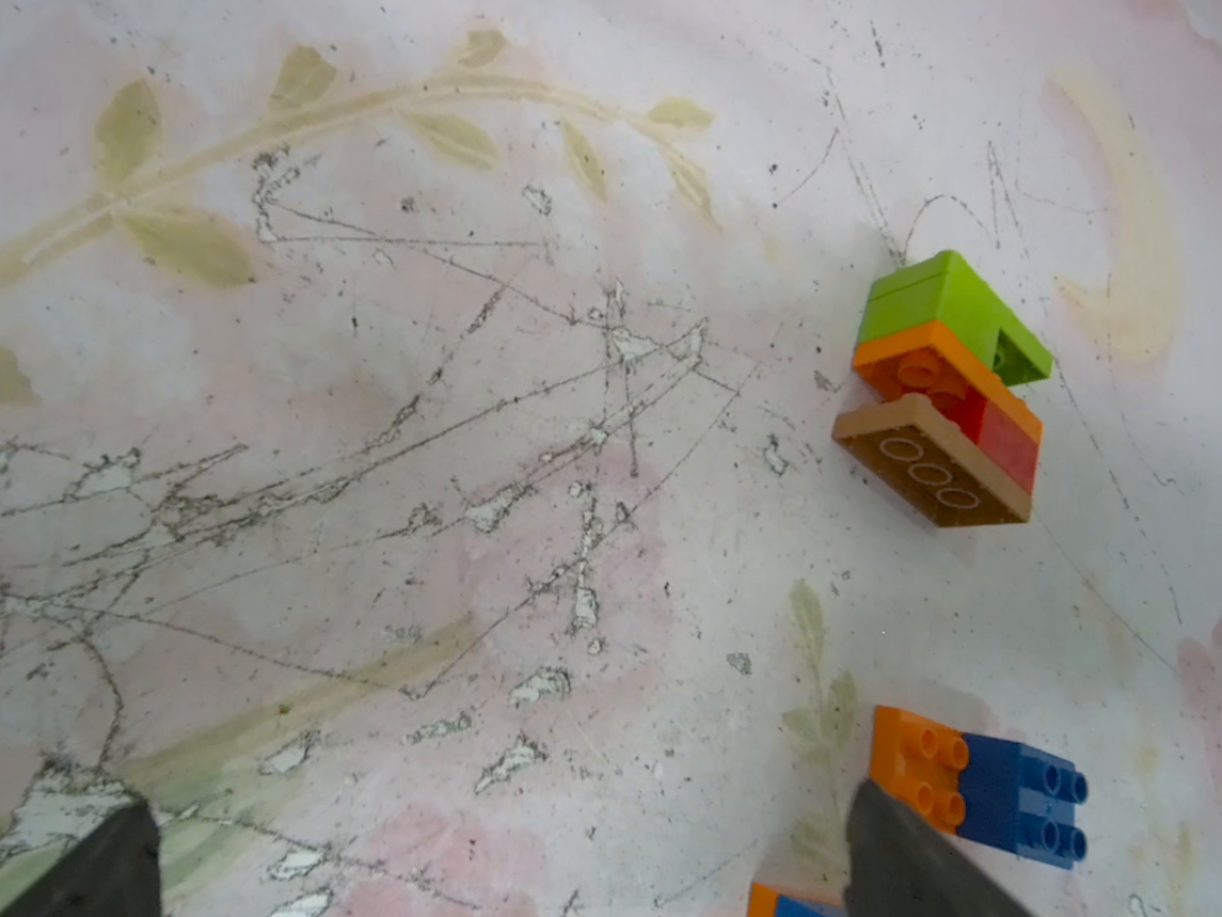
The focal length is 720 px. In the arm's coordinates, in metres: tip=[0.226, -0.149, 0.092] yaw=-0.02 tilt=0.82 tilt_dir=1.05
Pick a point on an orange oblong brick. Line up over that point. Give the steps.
Orange oblong brick: at (918, 753)
Spot straight below the gripper: (346, 750)
Offset right in the picture ≈ 0.182 m
Offset up in the picture ≈ -0.011 m
Picture right, in the arm's axes = (cos(yaw), sin(yaw)) = (cos(-0.02), sin(-0.02)) = (1.000, -0.020)
Picture up, in the arm's axes = (-sin(yaw), cos(yaw)) = (0.020, 1.000)
Move = offset right * picture right + offset up * picture up = 0.182 * (1.000, -0.020) + (-0.011) * (0.020, 1.000) = (0.182, -0.015) m
New position = tip + move = (0.226, -0.149) + (0.182, -0.015) = (0.408, -0.164) m
Distance to move = sqrt(0.182^2 + (-0.015)^2) = 0.183 m
Lined up before moving (within 0.02 m)? 0.183 >= 0.02, so no
